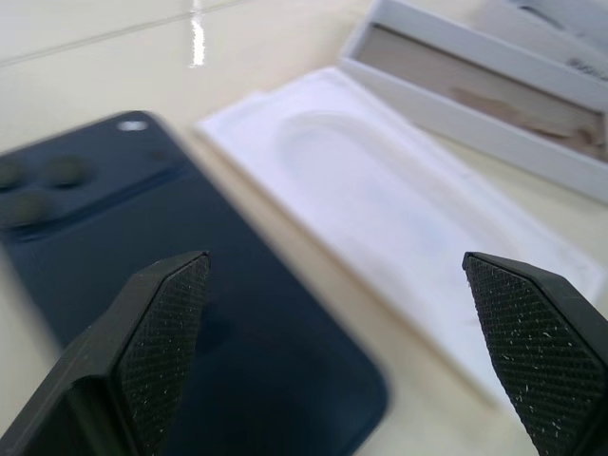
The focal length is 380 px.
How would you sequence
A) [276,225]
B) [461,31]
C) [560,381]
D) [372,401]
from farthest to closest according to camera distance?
[461,31], [276,225], [372,401], [560,381]

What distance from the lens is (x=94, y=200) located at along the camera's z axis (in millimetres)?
138

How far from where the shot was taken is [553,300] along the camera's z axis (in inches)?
2.73

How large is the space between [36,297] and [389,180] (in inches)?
5.94

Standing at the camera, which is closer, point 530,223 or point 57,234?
point 57,234

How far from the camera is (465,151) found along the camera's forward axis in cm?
21.0

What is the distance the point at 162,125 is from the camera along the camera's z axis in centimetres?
16.5

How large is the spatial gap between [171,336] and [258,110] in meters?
0.143

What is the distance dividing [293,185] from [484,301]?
99mm

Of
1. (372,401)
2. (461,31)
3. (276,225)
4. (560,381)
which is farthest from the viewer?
(461,31)

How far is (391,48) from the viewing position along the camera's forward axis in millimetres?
254

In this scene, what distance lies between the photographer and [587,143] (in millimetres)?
239

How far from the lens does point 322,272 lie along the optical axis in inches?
5.80

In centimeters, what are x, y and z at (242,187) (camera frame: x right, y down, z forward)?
(-2.7, -1.9, 16.7)

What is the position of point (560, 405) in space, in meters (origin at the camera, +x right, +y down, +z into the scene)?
(0.045, 0.030, 0.064)

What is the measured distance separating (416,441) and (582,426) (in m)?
0.070

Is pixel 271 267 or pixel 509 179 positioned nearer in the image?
pixel 271 267

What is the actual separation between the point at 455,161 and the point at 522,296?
0.453 feet

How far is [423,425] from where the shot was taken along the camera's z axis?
0.122 meters

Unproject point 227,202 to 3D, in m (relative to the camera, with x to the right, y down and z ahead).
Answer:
(-0.030, -0.011, 0.148)

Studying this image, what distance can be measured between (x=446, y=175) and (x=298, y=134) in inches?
3.08

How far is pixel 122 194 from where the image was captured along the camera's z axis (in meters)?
0.141

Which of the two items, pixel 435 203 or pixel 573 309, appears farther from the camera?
pixel 435 203
